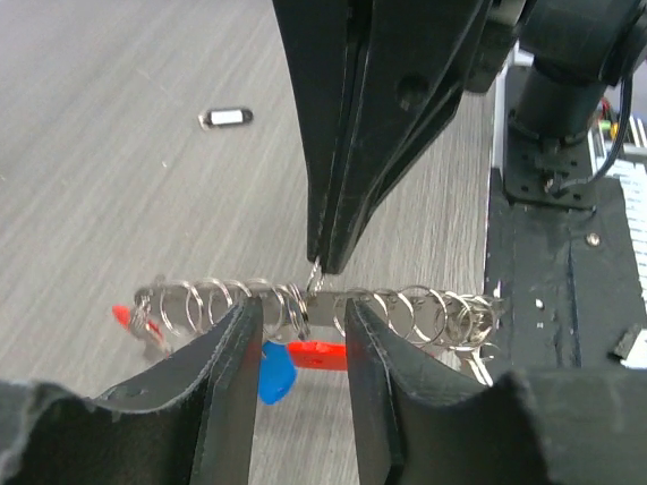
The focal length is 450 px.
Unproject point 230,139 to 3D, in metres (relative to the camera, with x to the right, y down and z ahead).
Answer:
(-0.090, -0.099, 0.429)

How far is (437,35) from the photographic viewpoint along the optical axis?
0.317 feet

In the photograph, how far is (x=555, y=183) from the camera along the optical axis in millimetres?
360

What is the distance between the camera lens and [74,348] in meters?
0.298

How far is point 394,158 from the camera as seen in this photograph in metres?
0.131

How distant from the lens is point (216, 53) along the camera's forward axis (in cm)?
53.0

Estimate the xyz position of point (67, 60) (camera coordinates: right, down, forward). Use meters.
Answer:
(-0.310, -0.220, 0.531)

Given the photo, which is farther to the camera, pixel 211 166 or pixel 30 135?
pixel 30 135

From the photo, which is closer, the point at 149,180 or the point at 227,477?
the point at 227,477

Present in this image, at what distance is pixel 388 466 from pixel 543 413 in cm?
4.4

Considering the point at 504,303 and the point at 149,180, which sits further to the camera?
the point at 149,180

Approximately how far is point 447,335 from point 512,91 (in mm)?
368

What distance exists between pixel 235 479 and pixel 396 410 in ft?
0.158

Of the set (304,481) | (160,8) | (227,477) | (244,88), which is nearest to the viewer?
(227,477)

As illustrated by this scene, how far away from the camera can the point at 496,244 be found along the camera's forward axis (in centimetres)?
34.5

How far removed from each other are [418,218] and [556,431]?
33.8 centimetres

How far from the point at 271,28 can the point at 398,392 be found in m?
0.577

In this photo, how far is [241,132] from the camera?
43.6cm

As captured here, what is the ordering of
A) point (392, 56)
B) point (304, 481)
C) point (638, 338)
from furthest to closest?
point (638, 338) > point (304, 481) > point (392, 56)

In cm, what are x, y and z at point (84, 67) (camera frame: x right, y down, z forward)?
(-28.3, -20.7, 52.1)

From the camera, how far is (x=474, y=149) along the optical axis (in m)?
0.413

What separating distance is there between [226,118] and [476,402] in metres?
0.441

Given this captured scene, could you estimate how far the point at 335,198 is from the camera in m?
0.143
